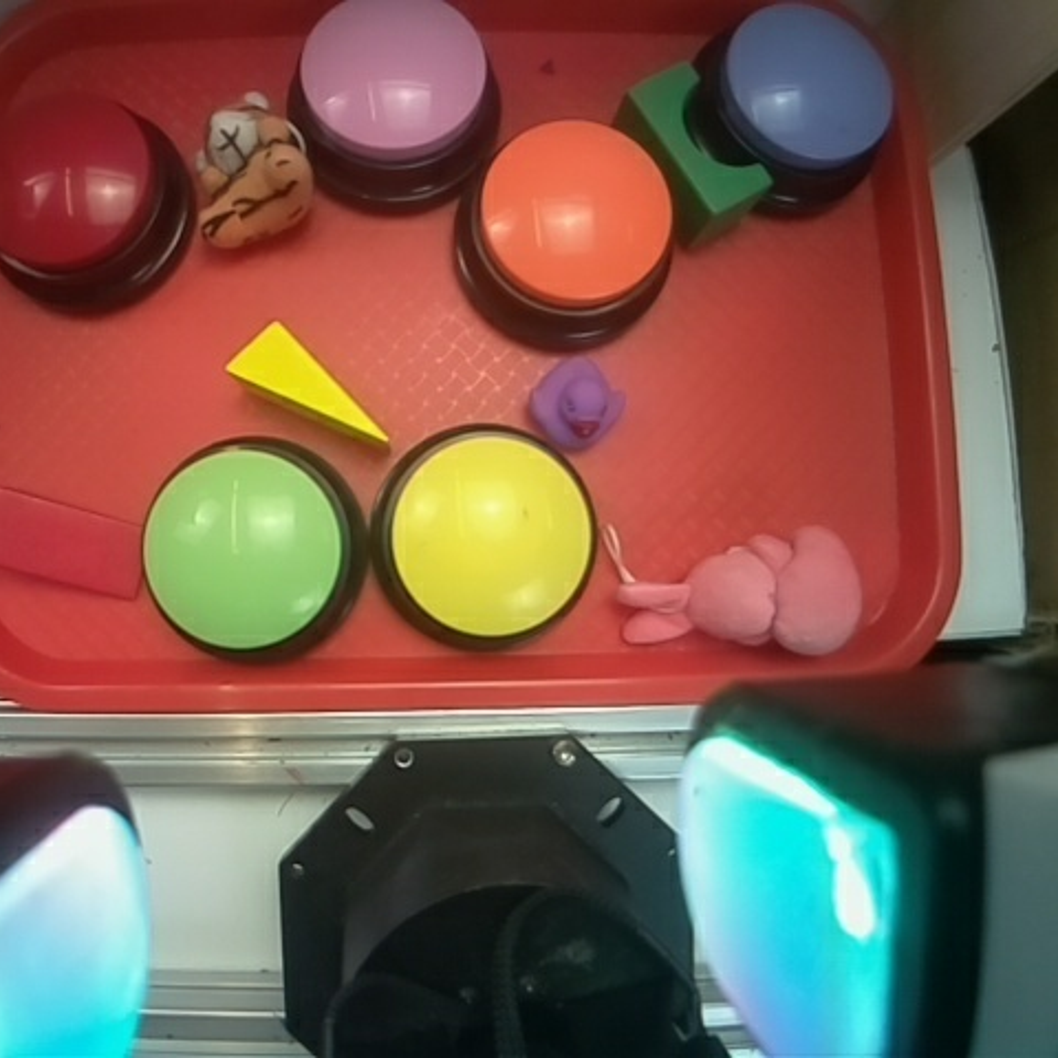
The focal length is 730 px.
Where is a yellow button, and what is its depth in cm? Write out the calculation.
Location: (486, 532)
Opposite edges: (383, 487), (585, 587)
Size in pixels = sqrt((585 - 383)^2 + (587 - 487)^2) = 225 px
True size ≈ 8.1 cm
Distance from the camera = focal length * true size / size in pixels = 730 * 8.1 / 225 = 26.3 cm
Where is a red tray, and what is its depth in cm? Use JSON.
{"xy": [812, 355], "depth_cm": 29.7}
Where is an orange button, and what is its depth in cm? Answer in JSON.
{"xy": [574, 199], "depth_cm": 26.2}
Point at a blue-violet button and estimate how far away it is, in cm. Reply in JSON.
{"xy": [794, 84], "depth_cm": 26.0}
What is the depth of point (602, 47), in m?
0.300
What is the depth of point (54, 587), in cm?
28.4
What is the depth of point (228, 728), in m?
0.281
